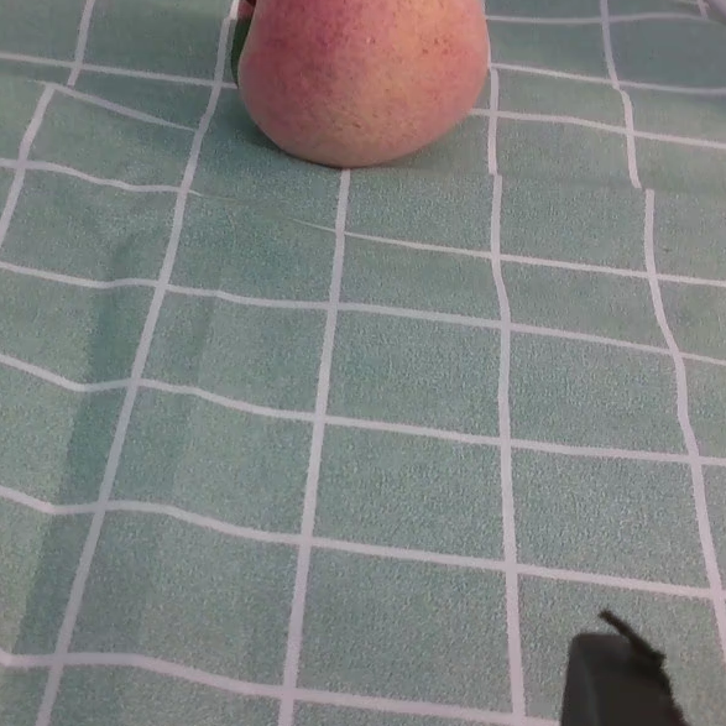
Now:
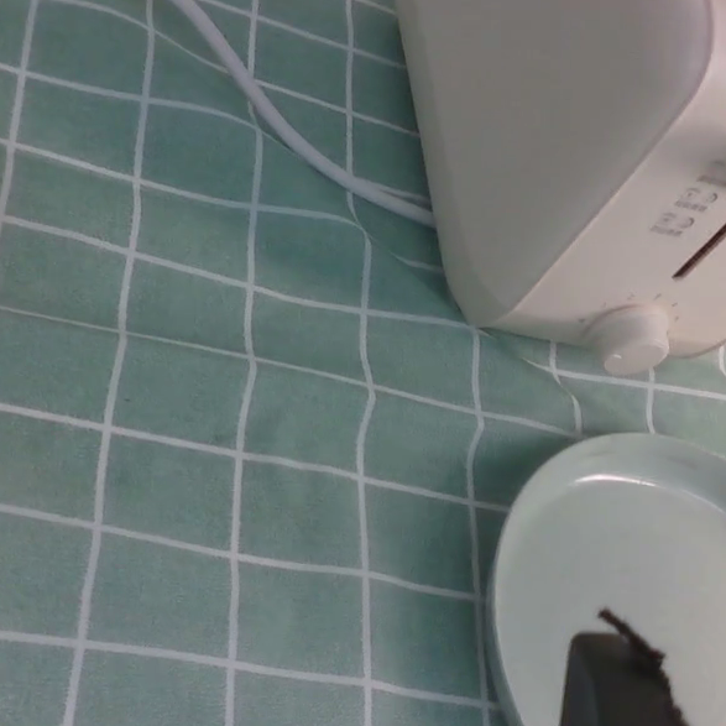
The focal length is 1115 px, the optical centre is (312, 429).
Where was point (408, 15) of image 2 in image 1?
out of view
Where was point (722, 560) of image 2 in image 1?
out of view
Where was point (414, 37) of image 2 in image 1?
out of view
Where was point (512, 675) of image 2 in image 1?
out of view
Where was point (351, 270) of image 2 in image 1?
out of view
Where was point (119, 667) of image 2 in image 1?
out of view
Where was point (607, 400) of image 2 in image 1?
out of view
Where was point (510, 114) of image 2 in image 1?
out of view
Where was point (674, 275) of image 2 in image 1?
out of view
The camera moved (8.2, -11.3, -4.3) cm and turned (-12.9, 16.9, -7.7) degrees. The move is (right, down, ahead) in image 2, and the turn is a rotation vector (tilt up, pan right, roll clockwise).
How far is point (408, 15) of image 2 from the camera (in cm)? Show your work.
In image 1: out of view, so can't triangulate
Depth by eye ≈ 51.5 cm
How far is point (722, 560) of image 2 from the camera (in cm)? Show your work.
In image 1: out of view, so can't triangulate
Depth by eye ≈ 45.1 cm
